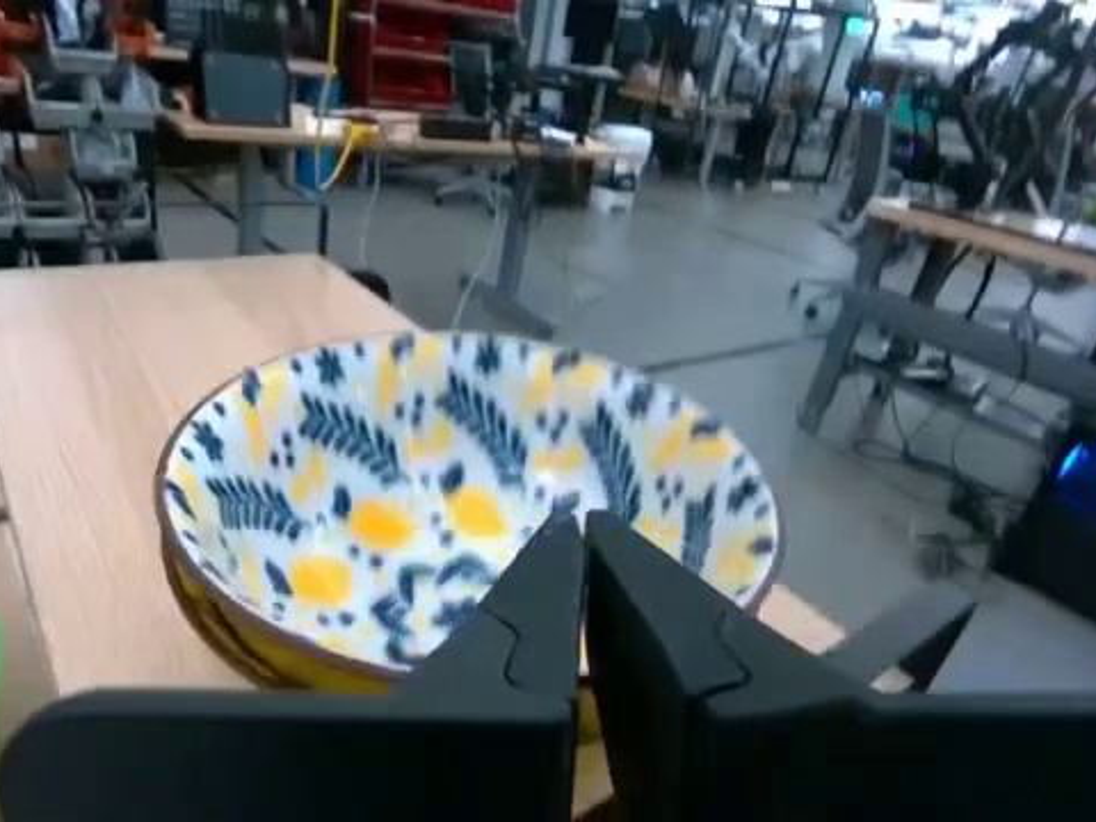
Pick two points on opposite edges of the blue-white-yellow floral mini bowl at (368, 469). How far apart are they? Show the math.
Actual size ≈ 12.4 cm
Opposite edges: (168, 559), (729, 432)
Apparent size = sqrt((729 - 168)^2 + (559 - 432)^2) = 575 px
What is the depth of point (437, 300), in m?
3.151
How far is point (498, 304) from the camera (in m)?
3.180
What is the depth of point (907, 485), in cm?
235.0
